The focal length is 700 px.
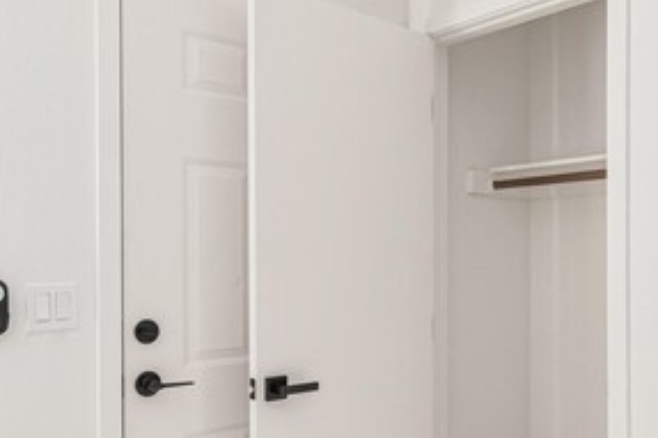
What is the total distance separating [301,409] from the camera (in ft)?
6.74

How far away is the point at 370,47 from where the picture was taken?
2.27m

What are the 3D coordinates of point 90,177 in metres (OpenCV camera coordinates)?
(-0.62, -0.11, 1.91)

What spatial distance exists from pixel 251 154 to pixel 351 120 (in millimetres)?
393

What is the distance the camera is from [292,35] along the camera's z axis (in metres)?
2.07

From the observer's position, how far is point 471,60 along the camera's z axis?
2.85m

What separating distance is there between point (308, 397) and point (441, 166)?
102 centimetres

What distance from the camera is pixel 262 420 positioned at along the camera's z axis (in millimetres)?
1963

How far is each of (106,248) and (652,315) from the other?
148cm

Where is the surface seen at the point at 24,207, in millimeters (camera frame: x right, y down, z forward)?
(-747, -25, 1809)

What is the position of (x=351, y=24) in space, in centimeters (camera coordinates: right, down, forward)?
(8, -61, 223)

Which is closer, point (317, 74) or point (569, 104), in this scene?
point (317, 74)

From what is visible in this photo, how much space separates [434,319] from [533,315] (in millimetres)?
734

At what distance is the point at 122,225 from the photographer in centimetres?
195

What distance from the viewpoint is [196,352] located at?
81.9 inches

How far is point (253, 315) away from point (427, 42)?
3.81ft

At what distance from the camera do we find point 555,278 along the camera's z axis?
116 inches

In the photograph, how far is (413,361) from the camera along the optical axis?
237 centimetres

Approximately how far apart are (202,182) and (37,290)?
55 centimetres

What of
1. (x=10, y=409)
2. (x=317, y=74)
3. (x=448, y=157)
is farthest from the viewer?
(x=448, y=157)

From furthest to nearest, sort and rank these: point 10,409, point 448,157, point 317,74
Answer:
point 448,157 → point 317,74 → point 10,409

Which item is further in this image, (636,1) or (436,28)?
(436,28)

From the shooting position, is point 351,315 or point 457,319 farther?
point 457,319
